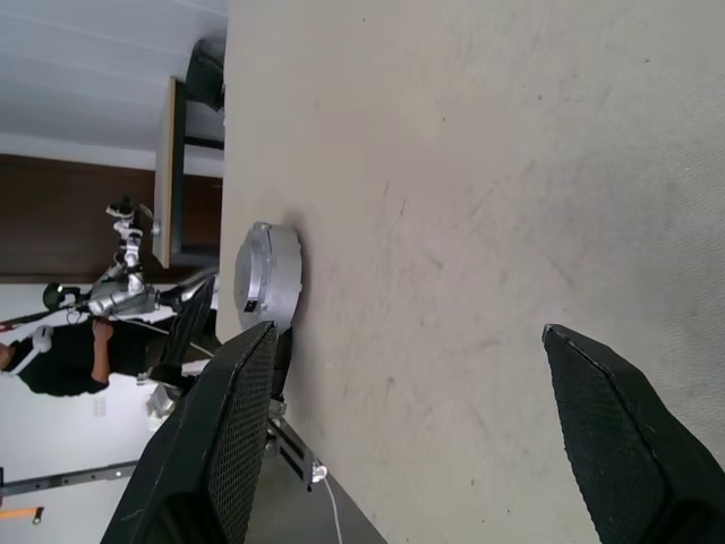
The range offset of the surface at (389,496) beyond the surface at (213,376) is 154 millimetres.
The range offset of the surface at (403,190) beyond the surface at (589,125) is 89 millimetres.
The range offset of the surface at (410,104) beyond the surface at (213,417) is 153 millimetres.
